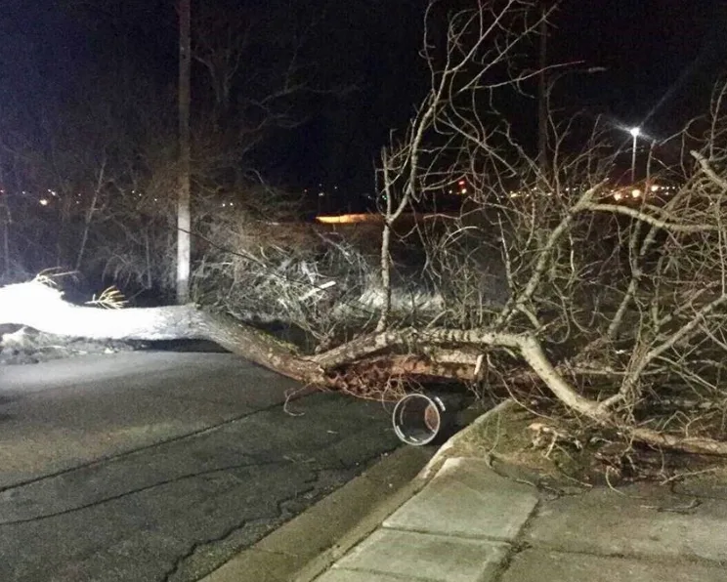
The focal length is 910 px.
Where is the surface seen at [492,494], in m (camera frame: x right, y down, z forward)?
(0.89, 1.40, 6.23)

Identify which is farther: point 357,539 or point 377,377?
point 377,377

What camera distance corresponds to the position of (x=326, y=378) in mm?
10508

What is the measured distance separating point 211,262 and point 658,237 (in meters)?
9.28

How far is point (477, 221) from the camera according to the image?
1936cm

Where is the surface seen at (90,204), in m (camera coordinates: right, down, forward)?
(-5.90, -1.87, 19.62)

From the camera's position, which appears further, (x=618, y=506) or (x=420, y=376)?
(x=420, y=376)

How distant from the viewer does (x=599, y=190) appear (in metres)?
8.28

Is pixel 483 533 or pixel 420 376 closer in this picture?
pixel 483 533

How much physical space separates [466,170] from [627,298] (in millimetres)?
2085

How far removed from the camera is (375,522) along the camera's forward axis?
226 inches

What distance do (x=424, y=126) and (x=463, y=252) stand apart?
2.43m

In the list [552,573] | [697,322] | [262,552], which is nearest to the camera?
[552,573]

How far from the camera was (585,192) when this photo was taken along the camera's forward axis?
8055 millimetres

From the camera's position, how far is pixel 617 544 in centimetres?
515

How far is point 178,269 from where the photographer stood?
54.4 feet

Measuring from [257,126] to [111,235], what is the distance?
5.14 metres

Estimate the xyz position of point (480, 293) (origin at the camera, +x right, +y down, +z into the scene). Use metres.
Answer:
(1.22, 0.03, 9.52)

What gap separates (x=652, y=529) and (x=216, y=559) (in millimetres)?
2657

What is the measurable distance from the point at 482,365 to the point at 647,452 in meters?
2.26

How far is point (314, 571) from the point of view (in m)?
4.97

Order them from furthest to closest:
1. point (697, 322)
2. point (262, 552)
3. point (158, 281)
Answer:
point (158, 281) > point (697, 322) > point (262, 552)

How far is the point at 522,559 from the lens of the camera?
494 cm
